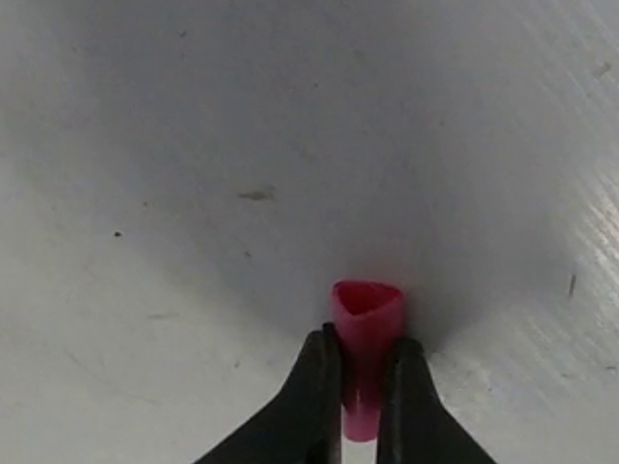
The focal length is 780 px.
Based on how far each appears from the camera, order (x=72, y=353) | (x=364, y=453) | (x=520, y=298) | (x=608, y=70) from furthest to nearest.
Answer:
1. (x=72, y=353)
2. (x=520, y=298)
3. (x=608, y=70)
4. (x=364, y=453)

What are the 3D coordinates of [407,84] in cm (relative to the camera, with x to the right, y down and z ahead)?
(1.6, -2.4, 12.7)

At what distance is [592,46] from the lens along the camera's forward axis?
117 mm

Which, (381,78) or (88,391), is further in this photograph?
(88,391)

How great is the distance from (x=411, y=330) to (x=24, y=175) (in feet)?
0.257

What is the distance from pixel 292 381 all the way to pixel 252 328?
0.043 m

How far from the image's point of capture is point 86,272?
0.526ft

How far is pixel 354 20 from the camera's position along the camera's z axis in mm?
125

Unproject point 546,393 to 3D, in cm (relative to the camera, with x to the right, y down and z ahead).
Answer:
(4.7, 3.2, 14.8)

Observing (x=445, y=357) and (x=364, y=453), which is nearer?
(x=364, y=453)

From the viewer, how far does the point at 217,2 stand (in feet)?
0.423

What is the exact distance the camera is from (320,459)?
0.090m

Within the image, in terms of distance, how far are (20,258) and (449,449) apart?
0.105 meters

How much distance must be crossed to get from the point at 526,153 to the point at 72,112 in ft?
0.263

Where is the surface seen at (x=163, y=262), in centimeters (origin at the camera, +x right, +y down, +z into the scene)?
(-2.8, 0.6, 15.5)

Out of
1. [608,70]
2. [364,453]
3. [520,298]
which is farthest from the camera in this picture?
[520,298]

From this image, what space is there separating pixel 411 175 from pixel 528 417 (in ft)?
0.187

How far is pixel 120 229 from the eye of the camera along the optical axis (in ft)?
0.504

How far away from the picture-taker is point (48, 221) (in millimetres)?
156

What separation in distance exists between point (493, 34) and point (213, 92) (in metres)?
0.048

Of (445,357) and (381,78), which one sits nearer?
(381,78)

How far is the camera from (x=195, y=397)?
16.9cm

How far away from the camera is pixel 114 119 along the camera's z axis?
0.469 ft
